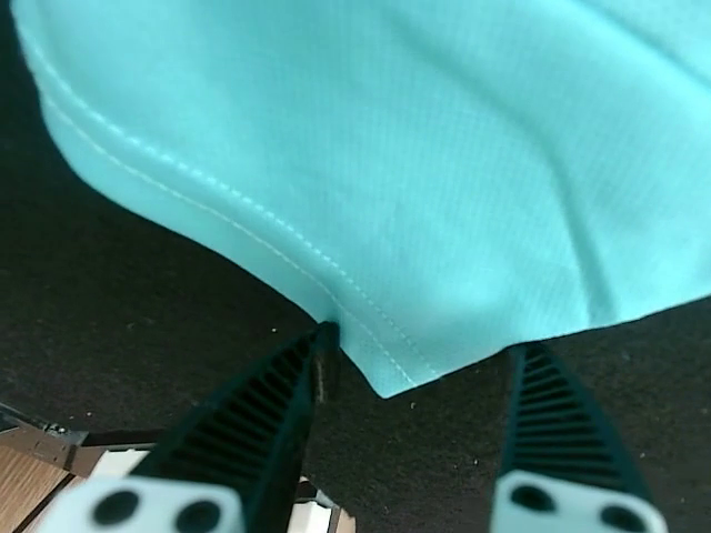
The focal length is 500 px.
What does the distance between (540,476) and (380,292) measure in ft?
0.185

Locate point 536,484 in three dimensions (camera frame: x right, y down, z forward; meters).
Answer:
(0.029, 0.035, 0.078)

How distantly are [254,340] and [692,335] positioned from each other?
0.112 meters

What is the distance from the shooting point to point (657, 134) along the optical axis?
91 mm

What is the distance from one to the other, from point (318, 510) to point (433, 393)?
0.102 meters

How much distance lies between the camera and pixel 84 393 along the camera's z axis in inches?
7.29

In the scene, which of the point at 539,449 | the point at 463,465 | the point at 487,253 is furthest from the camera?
the point at 463,465

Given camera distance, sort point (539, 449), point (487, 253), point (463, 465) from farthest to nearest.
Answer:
point (463, 465)
point (487, 253)
point (539, 449)

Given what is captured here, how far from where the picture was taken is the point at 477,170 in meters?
0.100

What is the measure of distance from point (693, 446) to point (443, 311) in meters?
0.088

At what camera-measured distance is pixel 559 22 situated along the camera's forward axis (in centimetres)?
8.2

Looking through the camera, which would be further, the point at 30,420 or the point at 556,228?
the point at 30,420

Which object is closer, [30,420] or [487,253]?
[487,253]

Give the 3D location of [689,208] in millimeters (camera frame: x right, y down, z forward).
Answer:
(66, -10, 98)

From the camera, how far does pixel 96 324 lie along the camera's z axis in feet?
0.513

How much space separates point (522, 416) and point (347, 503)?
13.6 centimetres

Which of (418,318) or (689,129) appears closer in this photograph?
(689,129)

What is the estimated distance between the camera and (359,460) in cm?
18.2

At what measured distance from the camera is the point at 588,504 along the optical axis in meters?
0.073

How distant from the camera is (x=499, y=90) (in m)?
0.089

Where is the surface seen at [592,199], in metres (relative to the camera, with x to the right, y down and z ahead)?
(0.047, -0.012, 0.099)

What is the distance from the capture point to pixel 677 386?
129 mm

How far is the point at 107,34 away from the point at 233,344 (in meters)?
0.088
